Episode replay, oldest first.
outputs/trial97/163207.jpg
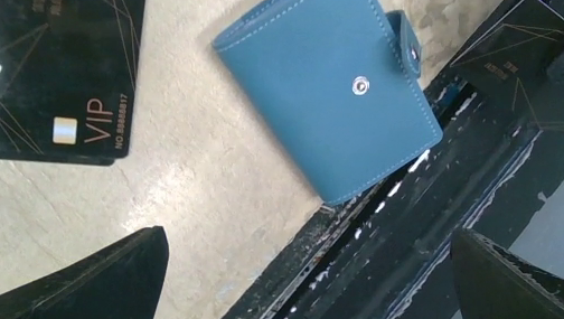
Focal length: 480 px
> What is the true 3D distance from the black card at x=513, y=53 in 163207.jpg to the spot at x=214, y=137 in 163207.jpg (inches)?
6.0 inches
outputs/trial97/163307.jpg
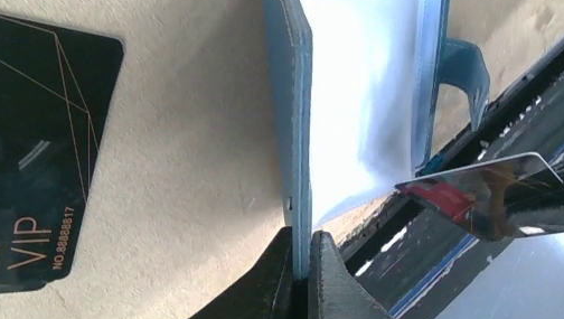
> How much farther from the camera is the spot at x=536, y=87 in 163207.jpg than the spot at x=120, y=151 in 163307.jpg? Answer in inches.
3.1 inches
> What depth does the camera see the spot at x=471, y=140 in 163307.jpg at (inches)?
10.1 inches
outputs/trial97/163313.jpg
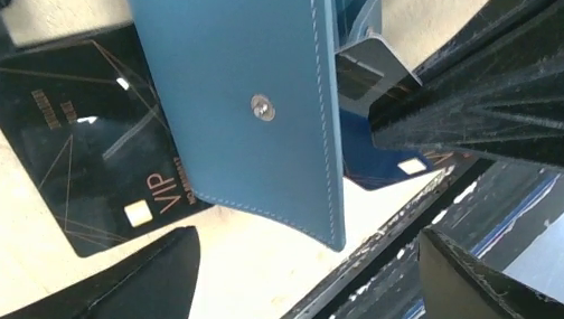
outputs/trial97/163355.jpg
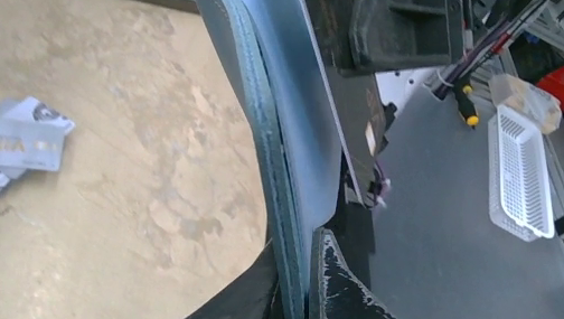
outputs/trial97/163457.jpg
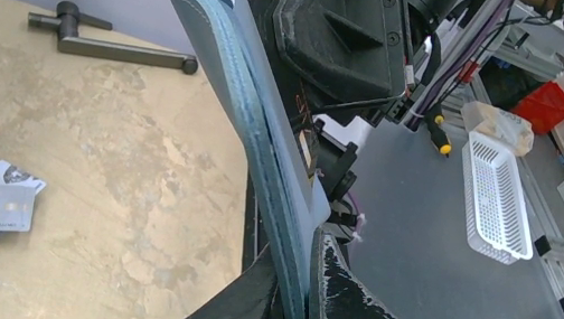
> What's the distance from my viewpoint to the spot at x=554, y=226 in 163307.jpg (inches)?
6.8 inches
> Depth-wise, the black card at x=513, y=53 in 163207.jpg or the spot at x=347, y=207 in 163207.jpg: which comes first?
The black card at x=513, y=53 in 163207.jpg
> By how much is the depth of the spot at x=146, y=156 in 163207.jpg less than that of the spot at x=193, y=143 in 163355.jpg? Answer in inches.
14.3 inches
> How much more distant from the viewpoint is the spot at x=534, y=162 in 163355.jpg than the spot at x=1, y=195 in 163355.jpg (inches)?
14.1 inches
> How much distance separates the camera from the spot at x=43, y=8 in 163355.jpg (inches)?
24.5 inches
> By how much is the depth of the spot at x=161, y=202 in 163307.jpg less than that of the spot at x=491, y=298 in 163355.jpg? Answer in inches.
18.3 inches
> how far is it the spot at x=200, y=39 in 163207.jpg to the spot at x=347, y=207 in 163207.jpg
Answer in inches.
4.9 inches
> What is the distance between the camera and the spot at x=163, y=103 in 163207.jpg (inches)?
9.0 inches
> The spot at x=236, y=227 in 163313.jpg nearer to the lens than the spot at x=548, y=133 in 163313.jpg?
No
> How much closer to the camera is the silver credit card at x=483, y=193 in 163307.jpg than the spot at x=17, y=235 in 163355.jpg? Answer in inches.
10.9 inches
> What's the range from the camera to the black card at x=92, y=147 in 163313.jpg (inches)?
7.2 inches
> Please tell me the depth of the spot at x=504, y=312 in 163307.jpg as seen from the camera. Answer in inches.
16.0 inches
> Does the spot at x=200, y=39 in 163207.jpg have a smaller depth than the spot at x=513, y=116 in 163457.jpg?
Yes
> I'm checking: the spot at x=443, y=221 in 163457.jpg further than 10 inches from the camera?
Yes
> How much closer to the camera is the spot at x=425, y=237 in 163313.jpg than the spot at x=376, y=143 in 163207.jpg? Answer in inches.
4.3 inches
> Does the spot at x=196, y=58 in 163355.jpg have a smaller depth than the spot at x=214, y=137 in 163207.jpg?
No
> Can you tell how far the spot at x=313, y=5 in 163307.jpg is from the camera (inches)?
6.1 inches
